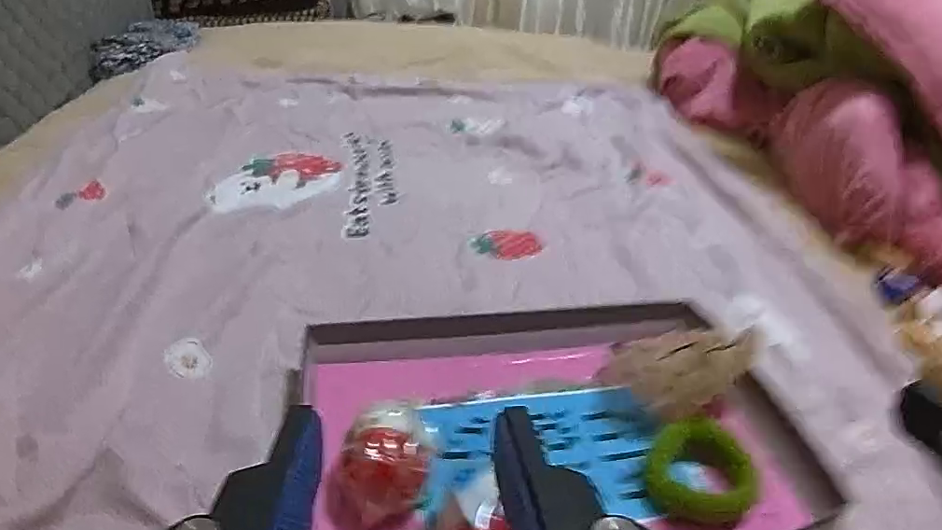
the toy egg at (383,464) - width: 4.5 cm
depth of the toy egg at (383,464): 27.2 cm
